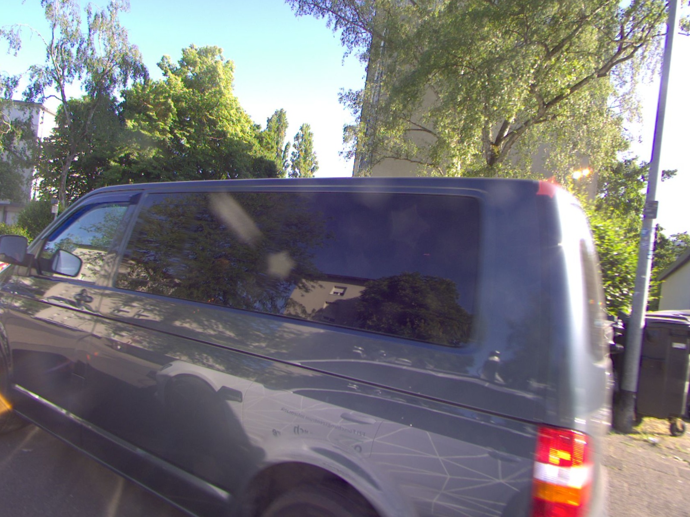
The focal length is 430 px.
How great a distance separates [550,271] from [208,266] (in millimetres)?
1918

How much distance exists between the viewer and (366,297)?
5.46 feet

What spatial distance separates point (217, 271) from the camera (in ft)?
8.87

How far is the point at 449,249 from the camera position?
5.32 ft

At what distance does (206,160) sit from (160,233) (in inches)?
1407

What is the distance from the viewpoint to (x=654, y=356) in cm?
502

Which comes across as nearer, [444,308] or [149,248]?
[444,308]

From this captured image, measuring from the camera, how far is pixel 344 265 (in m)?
1.85

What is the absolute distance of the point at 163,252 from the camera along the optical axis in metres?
2.50

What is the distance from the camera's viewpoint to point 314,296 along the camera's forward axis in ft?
6.00

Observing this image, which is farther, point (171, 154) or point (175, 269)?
point (171, 154)

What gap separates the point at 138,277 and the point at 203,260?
0.51 m

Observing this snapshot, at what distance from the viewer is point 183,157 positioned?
3519cm

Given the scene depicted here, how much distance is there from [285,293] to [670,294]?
538 inches

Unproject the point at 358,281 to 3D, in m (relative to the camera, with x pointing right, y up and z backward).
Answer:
(0.06, -0.09, -1.82)

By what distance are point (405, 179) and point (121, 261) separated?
1.74m

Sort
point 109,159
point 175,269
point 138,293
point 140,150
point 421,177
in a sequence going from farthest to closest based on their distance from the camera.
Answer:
1. point 109,159
2. point 140,150
3. point 175,269
4. point 138,293
5. point 421,177

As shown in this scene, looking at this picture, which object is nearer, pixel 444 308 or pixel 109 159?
pixel 444 308

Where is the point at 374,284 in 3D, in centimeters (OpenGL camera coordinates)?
(12, -10, -172)

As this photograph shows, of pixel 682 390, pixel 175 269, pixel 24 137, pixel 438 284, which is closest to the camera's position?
pixel 438 284

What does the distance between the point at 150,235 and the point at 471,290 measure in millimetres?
1940

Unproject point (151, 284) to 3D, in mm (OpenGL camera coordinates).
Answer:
(-1065, -140, -2295)

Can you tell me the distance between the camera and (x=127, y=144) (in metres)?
33.1
